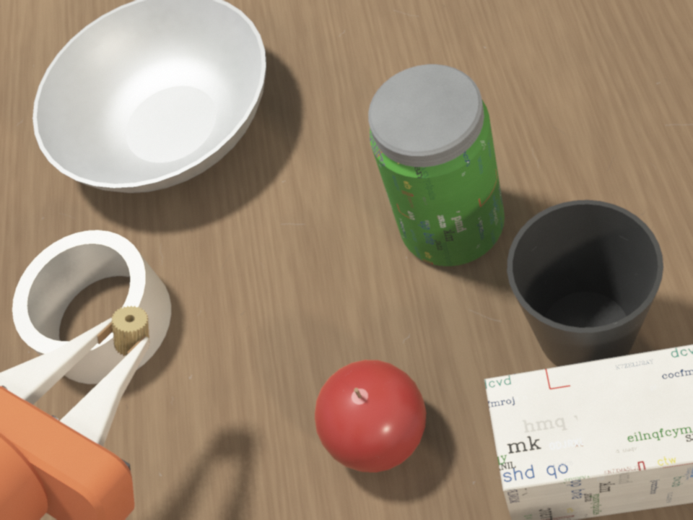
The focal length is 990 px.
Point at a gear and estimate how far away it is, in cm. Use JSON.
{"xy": [128, 328], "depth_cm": 56.5}
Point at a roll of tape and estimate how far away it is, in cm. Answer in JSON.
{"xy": [73, 276], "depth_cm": 72.2}
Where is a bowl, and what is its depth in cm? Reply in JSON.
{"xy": [151, 94], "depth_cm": 81.6}
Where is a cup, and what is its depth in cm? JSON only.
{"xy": [585, 279], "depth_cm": 63.4}
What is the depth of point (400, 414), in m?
0.577
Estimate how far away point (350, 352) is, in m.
0.664
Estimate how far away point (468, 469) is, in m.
0.607
